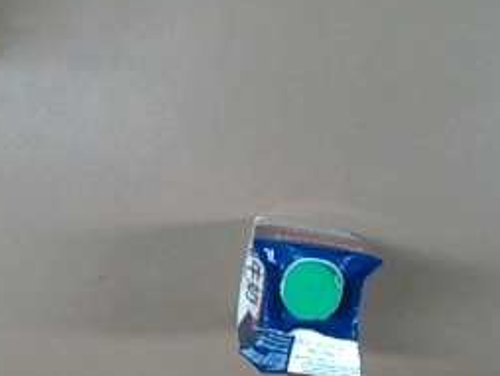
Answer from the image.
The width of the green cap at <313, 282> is 3 cm.
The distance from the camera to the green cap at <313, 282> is 40 cm.
